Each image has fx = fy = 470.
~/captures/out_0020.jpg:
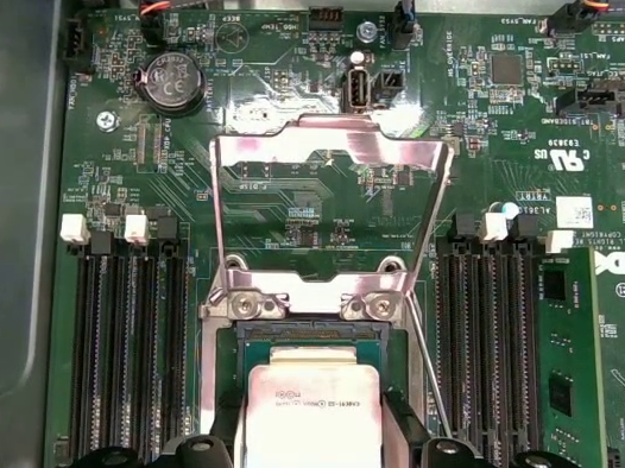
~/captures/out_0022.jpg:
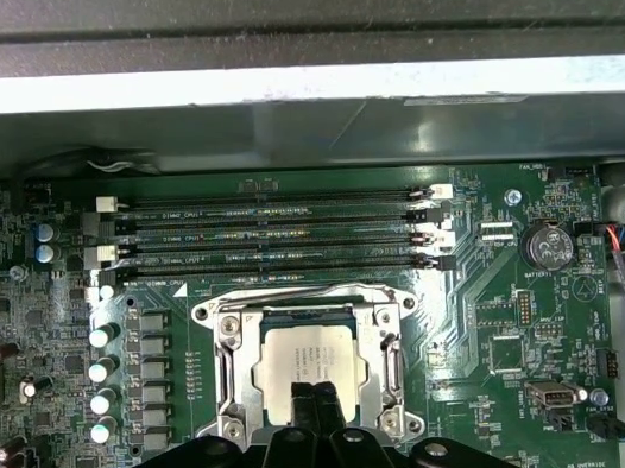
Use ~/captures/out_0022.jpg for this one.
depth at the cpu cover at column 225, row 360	21 cm
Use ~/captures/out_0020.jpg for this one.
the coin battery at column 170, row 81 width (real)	2 cm
